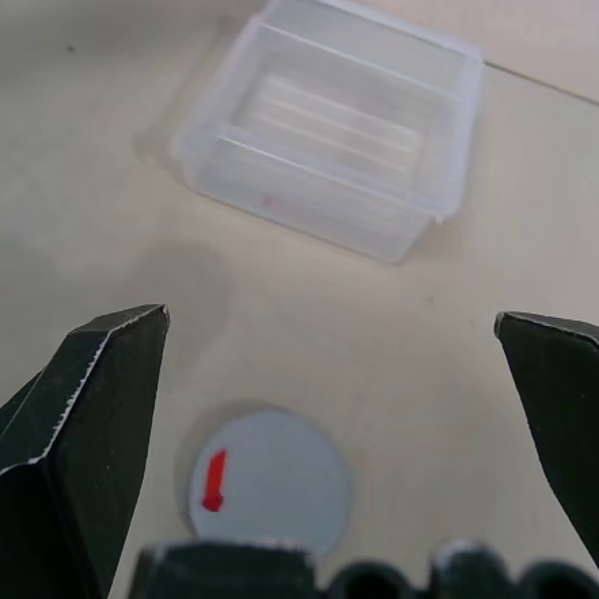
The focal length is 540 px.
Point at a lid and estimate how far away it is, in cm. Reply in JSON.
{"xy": [266, 484], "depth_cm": 17.3}
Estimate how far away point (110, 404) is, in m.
0.07
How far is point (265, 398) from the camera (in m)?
0.19
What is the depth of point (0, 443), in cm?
5.9
